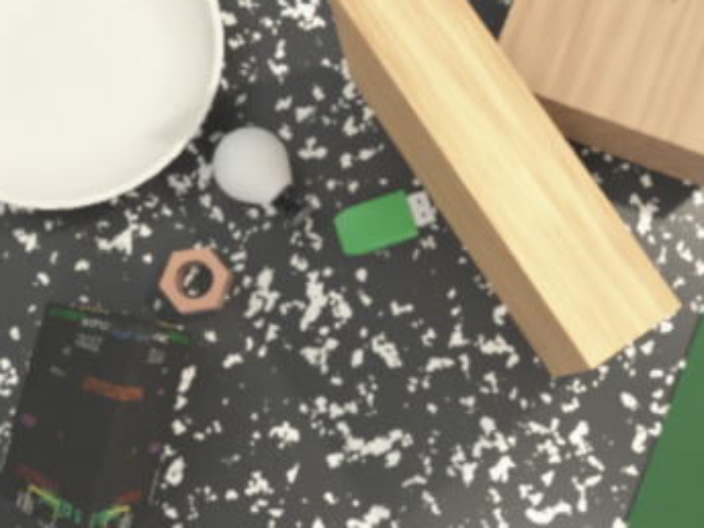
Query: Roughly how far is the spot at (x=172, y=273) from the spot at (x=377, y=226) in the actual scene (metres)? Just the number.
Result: 0.089
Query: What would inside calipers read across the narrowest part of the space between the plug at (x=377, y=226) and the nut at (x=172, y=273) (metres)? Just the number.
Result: 0.049
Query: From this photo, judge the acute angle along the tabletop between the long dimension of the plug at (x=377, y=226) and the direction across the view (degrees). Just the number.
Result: 18
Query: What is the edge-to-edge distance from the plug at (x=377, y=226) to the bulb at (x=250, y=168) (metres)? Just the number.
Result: 0.011
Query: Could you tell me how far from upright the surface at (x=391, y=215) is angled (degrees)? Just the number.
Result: 90
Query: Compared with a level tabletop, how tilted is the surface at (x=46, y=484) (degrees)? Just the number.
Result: 55
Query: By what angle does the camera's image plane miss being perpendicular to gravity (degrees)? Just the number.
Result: 8
